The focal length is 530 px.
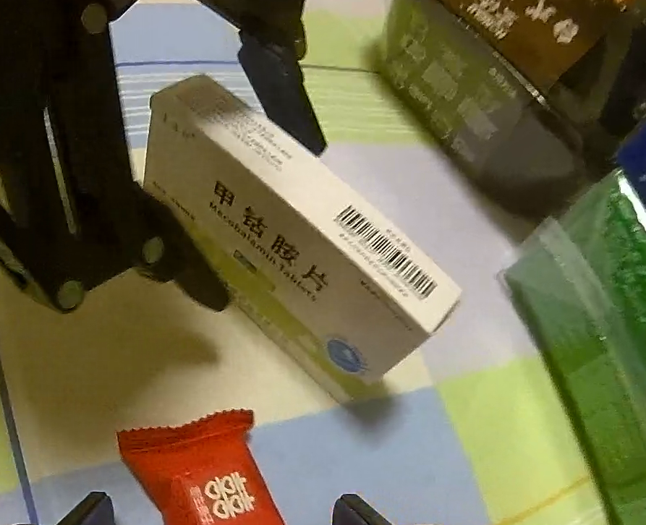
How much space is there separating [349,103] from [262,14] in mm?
175

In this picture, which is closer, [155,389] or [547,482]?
[155,389]

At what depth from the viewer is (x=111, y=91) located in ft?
0.376

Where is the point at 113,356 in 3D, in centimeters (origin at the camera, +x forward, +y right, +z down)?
(18.4, -7.5, 3.3)

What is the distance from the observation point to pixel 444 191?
317 millimetres

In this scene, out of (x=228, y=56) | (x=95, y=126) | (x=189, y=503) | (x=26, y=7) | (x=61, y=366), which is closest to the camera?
(x=26, y=7)

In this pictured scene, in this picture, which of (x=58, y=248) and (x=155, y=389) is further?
(x=155, y=389)

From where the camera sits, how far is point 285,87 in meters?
0.194

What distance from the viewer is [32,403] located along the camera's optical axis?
0.162 meters

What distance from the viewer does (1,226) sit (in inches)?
3.94

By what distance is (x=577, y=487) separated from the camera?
0.771ft

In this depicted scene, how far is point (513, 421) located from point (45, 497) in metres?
0.205

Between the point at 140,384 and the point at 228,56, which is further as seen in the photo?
the point at 228,56

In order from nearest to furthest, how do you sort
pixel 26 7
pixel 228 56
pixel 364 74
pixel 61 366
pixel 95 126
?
pixel 26 7 < pixel 95 126 < pixel 61 366 < pixel 228 56 < pixel 364 74

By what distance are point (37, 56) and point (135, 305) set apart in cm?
12.1

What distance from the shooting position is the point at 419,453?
21.0 cm

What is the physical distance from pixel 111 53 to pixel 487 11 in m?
0.224

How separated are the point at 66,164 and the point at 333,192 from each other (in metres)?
0.084

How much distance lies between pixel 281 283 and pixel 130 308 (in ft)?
0.195

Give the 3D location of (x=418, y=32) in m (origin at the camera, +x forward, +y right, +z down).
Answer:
(0.312, 0.063, -0.143)

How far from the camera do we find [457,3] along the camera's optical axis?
0.905ft

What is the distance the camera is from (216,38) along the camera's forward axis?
0.329 metres

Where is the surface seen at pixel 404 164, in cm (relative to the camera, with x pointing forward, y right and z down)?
(31.7, 4.9, -5.9)
